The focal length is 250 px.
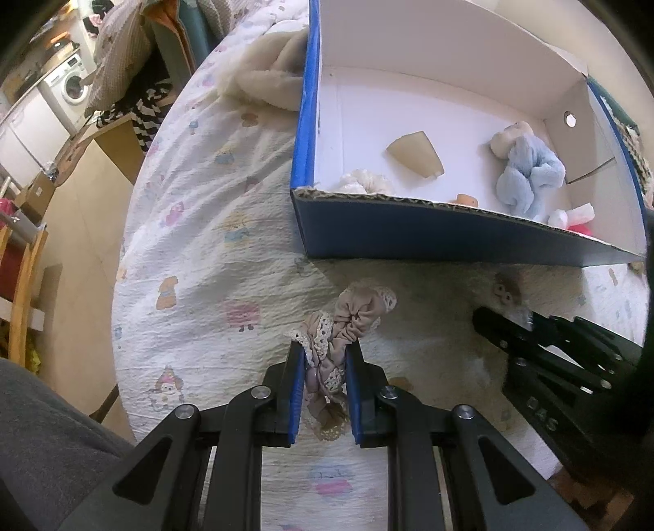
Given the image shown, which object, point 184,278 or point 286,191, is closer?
point 184,278

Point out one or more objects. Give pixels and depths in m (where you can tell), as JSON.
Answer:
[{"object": "beige lace-trimmed scrunchie", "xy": [348, 323]}, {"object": "printed quilt", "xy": [196, 245], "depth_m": 0.170}]

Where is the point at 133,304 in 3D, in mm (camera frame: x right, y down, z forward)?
(-144, 20, 150)

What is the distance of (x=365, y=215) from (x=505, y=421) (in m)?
0.184

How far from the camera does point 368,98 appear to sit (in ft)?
0.645

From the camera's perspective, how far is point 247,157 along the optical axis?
0.207 metres

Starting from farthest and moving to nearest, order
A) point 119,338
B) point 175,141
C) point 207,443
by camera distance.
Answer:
point 175,141, point 119,338, point 207,443

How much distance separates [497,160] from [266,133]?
0.237m

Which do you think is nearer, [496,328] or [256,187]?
[496,328]

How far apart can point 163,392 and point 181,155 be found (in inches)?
8.24

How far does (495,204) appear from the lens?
0.609 feet

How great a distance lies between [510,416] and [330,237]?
0.186 meters

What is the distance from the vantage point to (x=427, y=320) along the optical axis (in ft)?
0.525

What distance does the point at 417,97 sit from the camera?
0.198 metres

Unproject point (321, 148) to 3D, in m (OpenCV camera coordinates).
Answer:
(-0.002, -0.109, 0.190)

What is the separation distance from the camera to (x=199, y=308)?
15.5 cm

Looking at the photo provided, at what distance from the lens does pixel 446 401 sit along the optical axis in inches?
5.48

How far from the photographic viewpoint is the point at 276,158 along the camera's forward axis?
203mm
